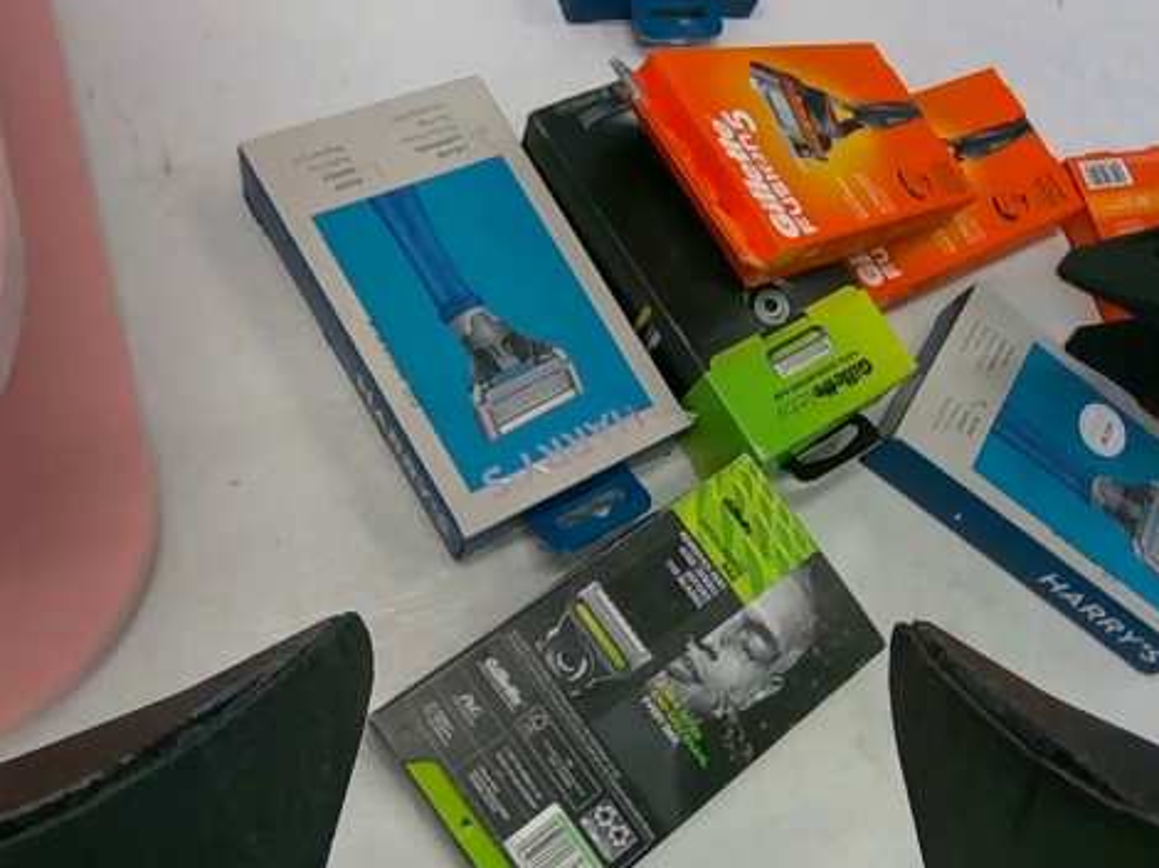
Would it be accurate to say the orange pack seen at x=1024, y=193 is farther from the camera than the black-lime pack seen at x=590, y=723?
(A) yes
(B) no
-> (A) yes
Suppose the gripper picks items starting from the bottom of the frame and working up. Which of the black-lime pack seen at x=590, y=723 or the orange pack seen at x=1024, y=193 does it pick first?
(A) the orange pack
(B) the black-lime pack
-> (B) the black-lime pack
A pointer held at the black-lime pack seen at x=590, y=723 should indicate the orange pack seen at x=1024, y=193. Which way in the image does it aim horizontally, left or right?
(A) right
(B) left
-> (A) right
Treating the image as a 2D array with row 0 at the bottom, is the black-lime pack seen at x=590, y=723 in a lower-numbered row than the orange pack seen at x=1024, y=193?
(A) no
(B) yes
-> (B) yes
